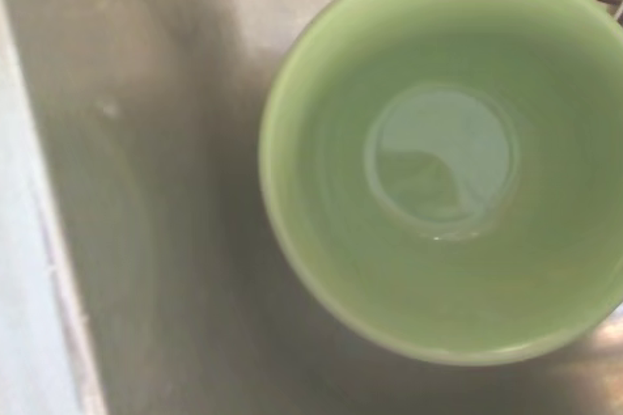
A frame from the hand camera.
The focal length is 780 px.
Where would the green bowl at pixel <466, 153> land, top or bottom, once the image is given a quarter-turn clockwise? bottom
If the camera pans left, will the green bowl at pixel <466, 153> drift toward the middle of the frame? no
